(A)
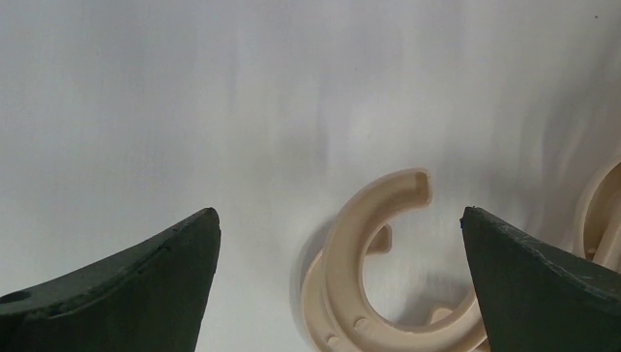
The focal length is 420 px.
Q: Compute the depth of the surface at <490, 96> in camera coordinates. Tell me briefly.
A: I'd say 7.9 in.
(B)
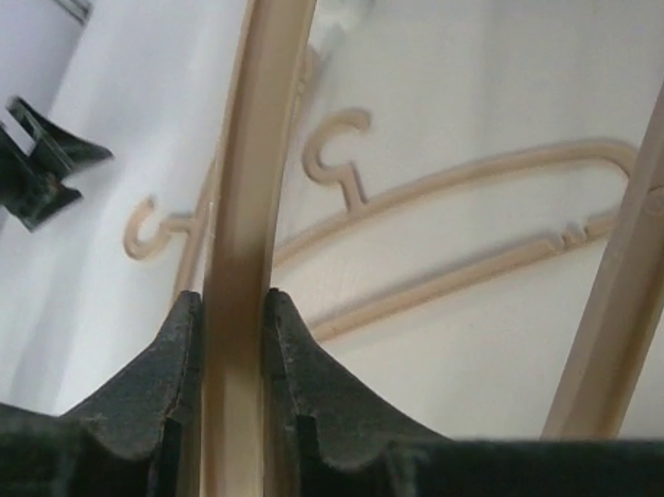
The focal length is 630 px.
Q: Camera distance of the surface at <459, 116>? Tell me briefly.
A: The surface at <459, 116> sits about 22.0 in away.
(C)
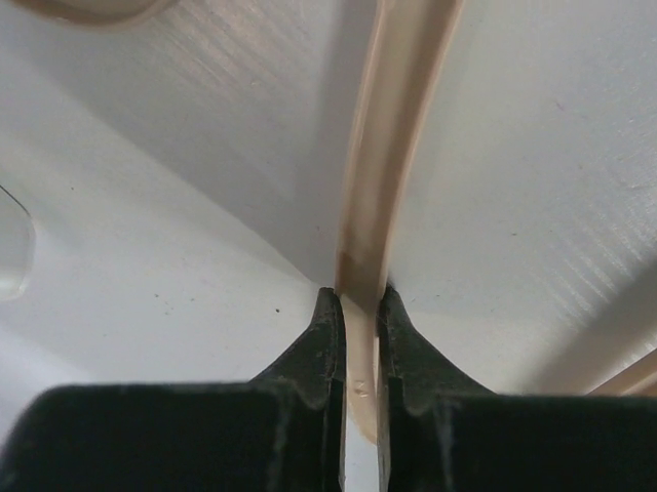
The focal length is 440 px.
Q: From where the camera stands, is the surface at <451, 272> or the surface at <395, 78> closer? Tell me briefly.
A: The surface at <395, 78>, I think.
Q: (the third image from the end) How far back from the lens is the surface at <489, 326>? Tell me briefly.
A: 4.7 in, roughly.
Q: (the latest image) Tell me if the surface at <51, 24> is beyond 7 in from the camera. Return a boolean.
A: False
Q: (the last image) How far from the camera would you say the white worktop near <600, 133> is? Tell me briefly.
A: About 3.5 in.
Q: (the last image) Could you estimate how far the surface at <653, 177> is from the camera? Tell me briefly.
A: 3.6 in, roughly.
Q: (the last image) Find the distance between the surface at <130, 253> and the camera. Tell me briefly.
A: 6.7 in.
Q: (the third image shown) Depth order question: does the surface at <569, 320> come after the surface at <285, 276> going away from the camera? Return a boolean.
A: False
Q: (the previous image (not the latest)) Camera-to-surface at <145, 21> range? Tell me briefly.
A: Roughly 35.6 in from the viewpoint.
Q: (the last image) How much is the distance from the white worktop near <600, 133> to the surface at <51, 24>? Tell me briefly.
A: It comes to 5.1 in.
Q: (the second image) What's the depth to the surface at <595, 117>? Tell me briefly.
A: The camera is 19.6 in from the surface at <595, 117>.
